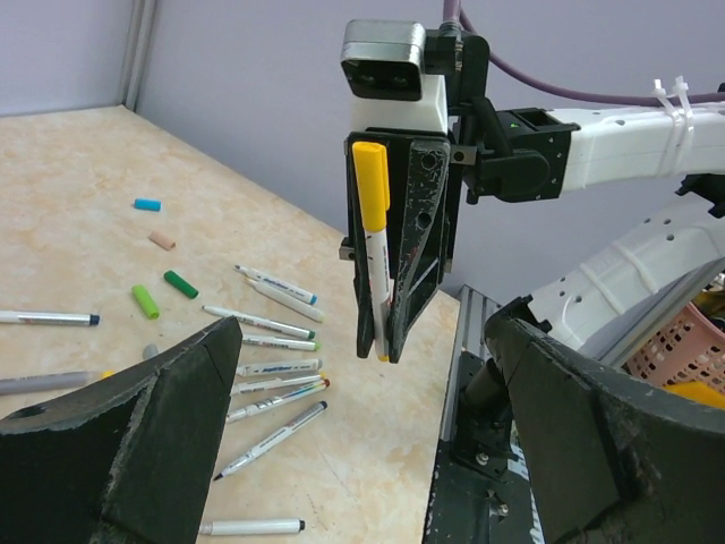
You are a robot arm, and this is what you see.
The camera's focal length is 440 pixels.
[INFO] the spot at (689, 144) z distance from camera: 14.0 in.
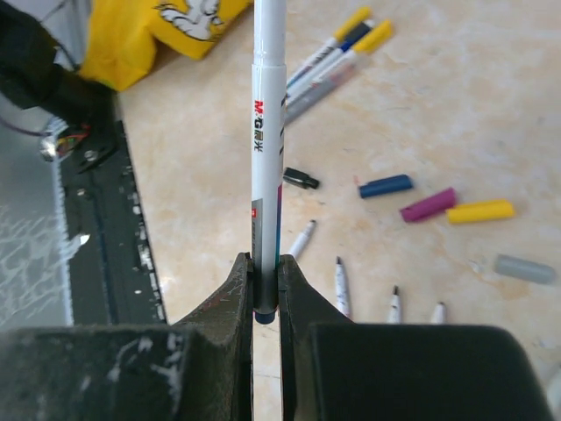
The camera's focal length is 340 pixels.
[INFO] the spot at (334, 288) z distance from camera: 10.9 in.
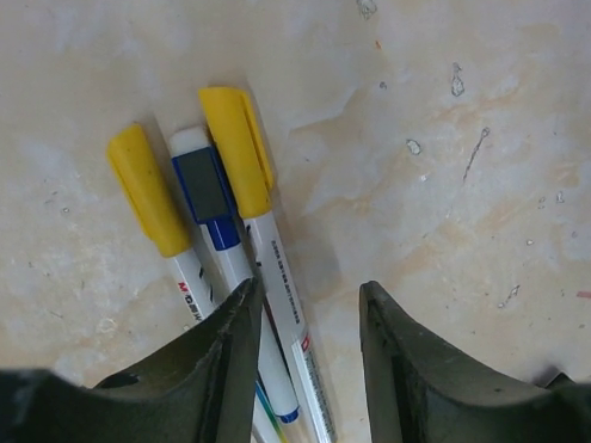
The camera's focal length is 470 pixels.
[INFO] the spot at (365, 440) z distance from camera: 7.2 in.
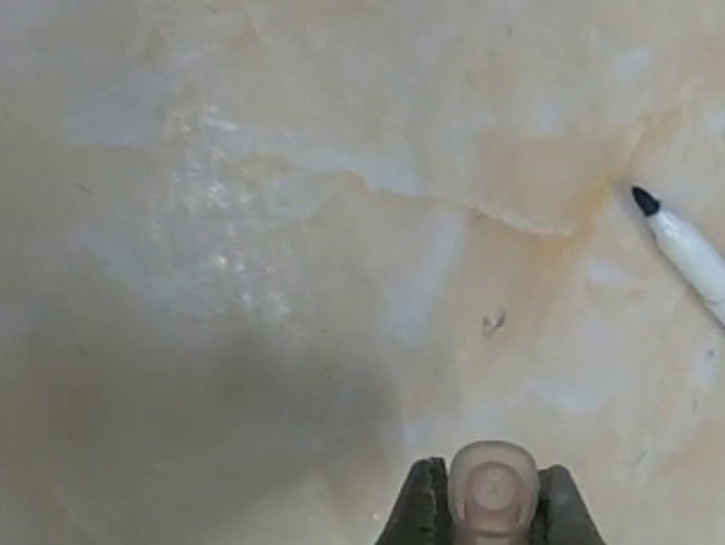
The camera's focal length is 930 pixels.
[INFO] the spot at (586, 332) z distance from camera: 7.1 in.
